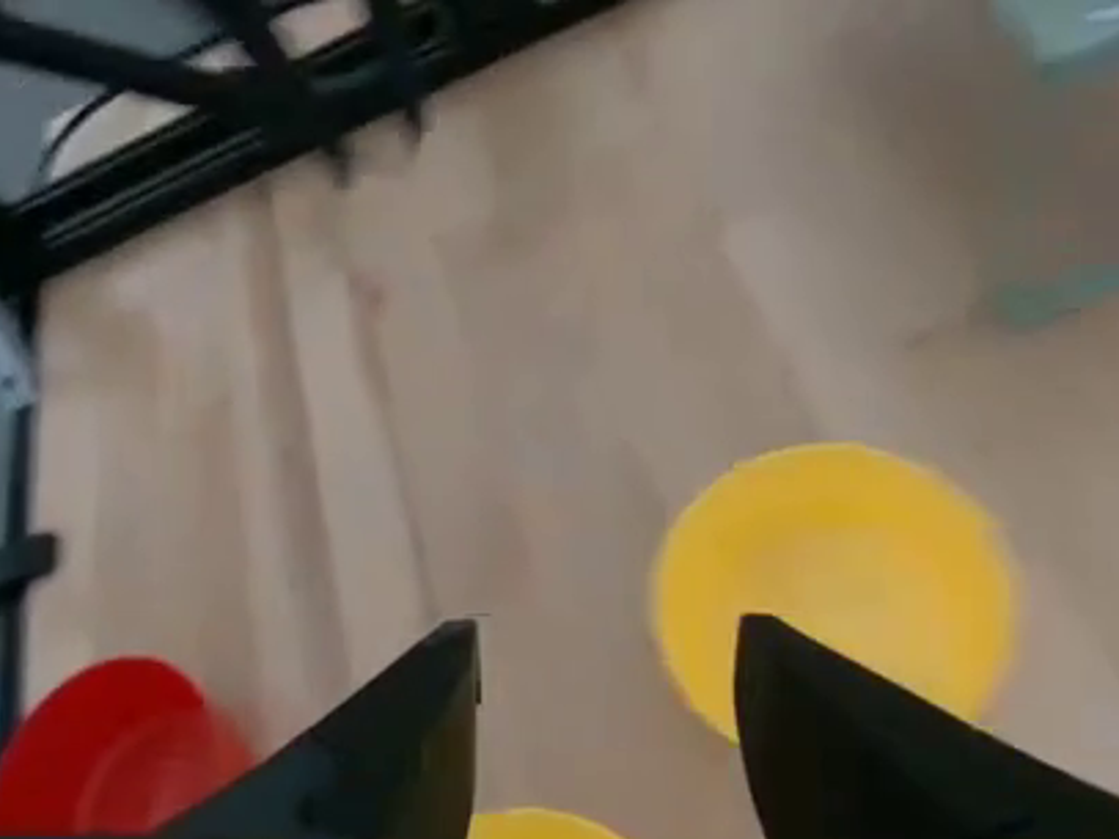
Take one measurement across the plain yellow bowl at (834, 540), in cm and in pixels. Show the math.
Real size ≈ 12.1 cm
Edge pixels: (653, 601), (1010, 572)
Size in the image = √((1010 - 653)² + (601 - 572)²) = 358 px
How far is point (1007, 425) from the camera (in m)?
0.358
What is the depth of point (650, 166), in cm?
48.2
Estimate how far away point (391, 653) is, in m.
0.403
